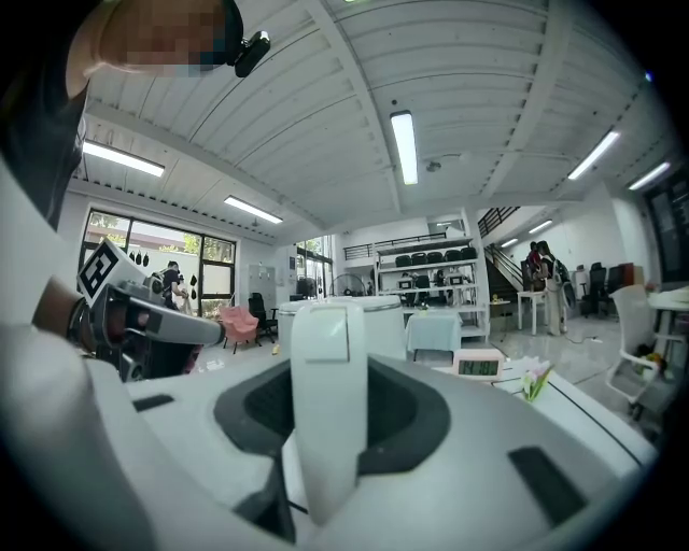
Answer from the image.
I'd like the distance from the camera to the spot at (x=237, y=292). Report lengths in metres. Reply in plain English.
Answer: The depth of the spot at (x=237, y=292) is 3.8 metres.
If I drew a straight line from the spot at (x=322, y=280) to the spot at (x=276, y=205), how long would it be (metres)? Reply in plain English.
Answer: The Euclidean distance from the spot at (x=322, y=280) to the spot at (x=276, y=205) measures 3.2 metres.
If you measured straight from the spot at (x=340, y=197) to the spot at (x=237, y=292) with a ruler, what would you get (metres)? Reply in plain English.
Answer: The 3D distance between the spot at (x=340, y=197) and the spot at (x=237, y=292) comes to 3.3 metres.
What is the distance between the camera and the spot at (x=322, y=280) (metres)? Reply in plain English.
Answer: Relative to the camera, the spot at (x=322, y=280) sits at a depth of 5.7 metres.
